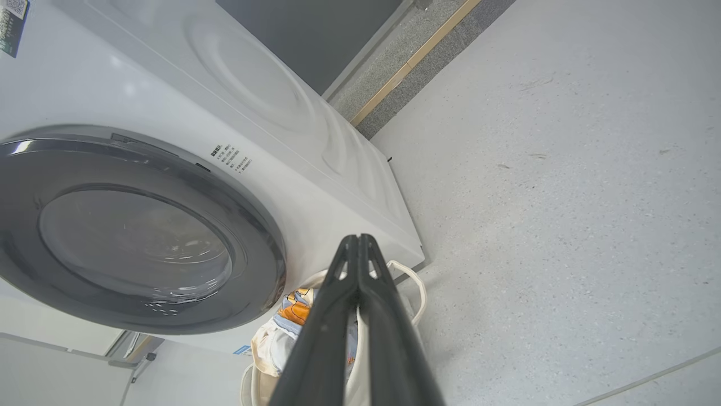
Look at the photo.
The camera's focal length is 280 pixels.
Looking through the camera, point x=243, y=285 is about twenty inches away.
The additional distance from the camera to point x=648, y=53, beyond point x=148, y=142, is seven inches.
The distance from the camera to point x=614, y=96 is twenty inches.
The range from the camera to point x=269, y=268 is nineteen inches.
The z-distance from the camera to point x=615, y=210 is seventeen inches.
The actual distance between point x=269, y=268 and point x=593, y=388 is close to twenty inches.
